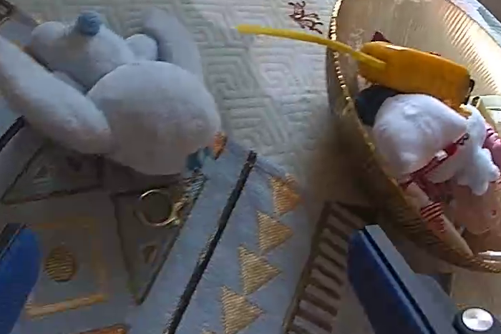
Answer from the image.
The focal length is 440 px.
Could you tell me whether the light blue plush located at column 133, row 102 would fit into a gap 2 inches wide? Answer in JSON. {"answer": false}
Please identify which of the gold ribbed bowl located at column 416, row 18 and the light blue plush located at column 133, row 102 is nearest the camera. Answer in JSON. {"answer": "light blue plush"}
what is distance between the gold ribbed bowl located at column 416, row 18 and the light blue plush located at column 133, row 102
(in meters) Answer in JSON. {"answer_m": 0.281}
